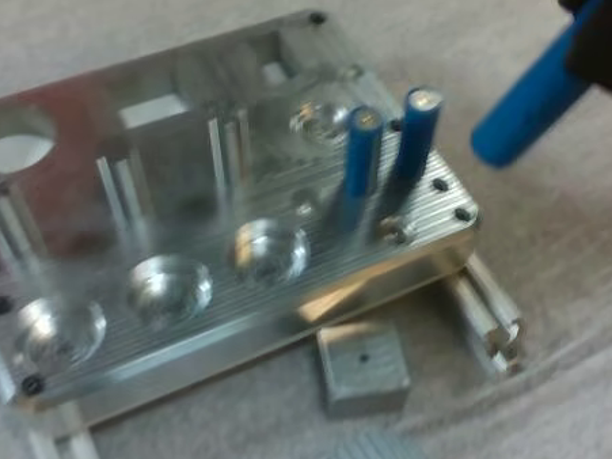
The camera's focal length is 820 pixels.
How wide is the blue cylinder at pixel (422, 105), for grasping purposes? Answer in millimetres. About 17 mm.
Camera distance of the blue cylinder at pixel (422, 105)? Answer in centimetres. Looks like 40.2 cm.
